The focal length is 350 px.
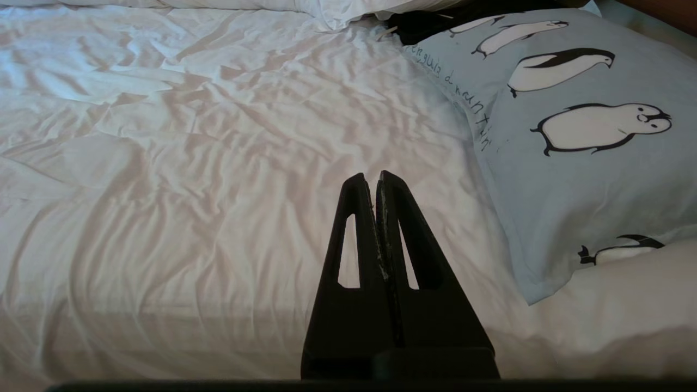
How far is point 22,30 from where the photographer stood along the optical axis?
1010 millimetres

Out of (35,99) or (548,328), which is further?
(35,99)

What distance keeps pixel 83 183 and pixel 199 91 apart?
298 mm

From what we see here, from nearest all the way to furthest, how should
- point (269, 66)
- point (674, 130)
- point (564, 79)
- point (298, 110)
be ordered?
1. point (674, 130)
2. point (564, 79)
3. point (298, 110)
4. point (269, 66)

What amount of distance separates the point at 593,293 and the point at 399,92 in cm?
48.8

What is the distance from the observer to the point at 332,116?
642 millimetres

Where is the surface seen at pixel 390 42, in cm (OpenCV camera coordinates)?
(11.1, -41.1, 91.9)

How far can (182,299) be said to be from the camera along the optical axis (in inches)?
15.94

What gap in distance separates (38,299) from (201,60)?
0.628 metres

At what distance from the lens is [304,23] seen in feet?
3.432

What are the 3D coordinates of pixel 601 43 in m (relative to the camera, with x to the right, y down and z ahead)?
(0.331, -0.203, 0.453)

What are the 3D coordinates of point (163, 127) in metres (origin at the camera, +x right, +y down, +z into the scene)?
(-0.327, -0.127, 0.621)

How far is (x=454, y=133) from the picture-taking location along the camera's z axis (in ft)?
1.953

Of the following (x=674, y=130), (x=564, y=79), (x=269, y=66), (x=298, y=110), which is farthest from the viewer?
(x=269, y=66)

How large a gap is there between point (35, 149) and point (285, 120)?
0.416 metres

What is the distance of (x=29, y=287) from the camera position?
41.1 cm

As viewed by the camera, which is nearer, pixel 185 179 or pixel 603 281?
pixel 603 281

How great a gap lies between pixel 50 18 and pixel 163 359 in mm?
1212

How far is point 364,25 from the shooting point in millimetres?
1005

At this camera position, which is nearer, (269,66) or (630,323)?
(630,323)

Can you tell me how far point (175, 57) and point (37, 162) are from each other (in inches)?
16.96

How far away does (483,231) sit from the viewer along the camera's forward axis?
1.462 ft

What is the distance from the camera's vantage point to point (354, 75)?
30.55 inches
